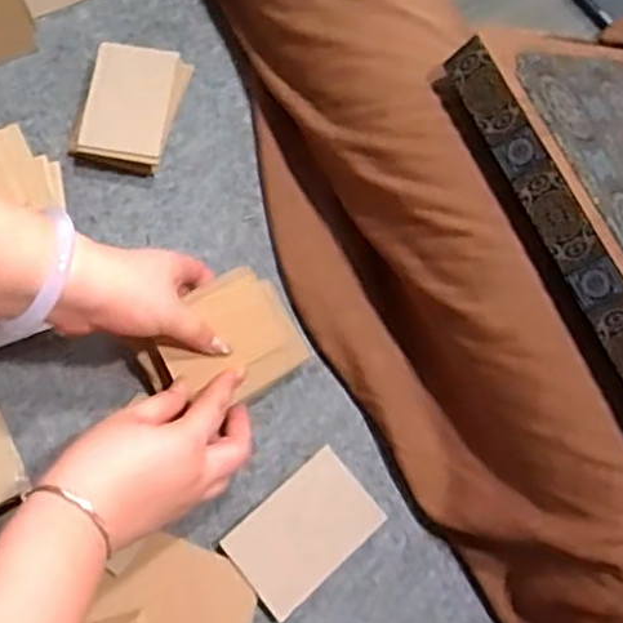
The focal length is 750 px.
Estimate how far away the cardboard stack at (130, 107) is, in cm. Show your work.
Edge pixels: (148, 47), (114, 166)
Physical span ≈ 10.6 cm
Span in pixels = sqrt((148 - 114)^2 + (166 - 47)^2) = 124 px
Depth = focal length * physical span / span in pixels = 750 * 10.6 / 124 = 64.1 cm
